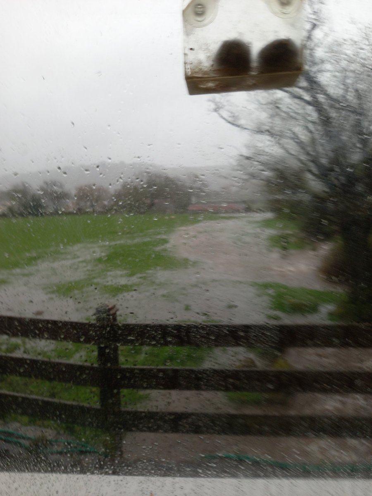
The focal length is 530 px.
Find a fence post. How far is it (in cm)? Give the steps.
Pixel: (109, 371)
Edge pixels: (104, 304), (116, 456)
Apparent span = √((116 − 104)² + (456 − 304)²) = 152 px
Physical span ≈ 115.0 cm
Depth = focal length × physical span / apparent span = 530 × 115.0 / 152 = 401.0 cm
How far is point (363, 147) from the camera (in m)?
3.758
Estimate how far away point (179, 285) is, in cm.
393.6
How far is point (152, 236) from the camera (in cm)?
396.9
